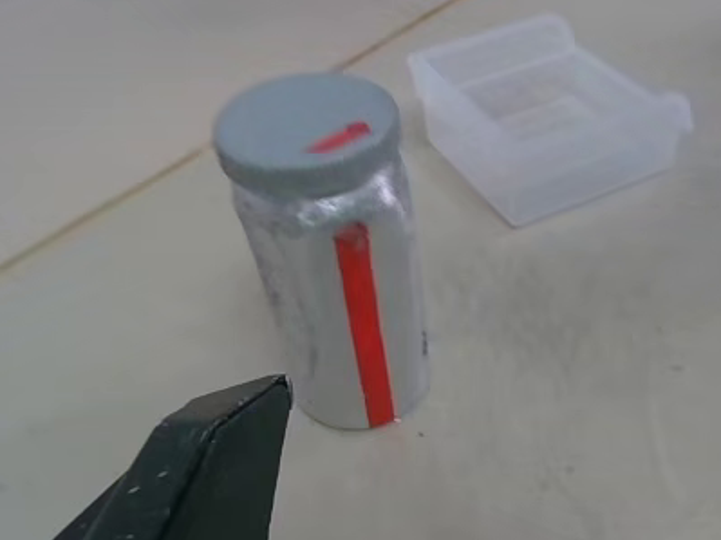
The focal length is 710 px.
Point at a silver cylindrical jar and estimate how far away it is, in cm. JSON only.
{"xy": [304, 143], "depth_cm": 18.4}
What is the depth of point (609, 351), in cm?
26.8
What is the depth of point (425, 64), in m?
0.330
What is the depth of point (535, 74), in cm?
38.1
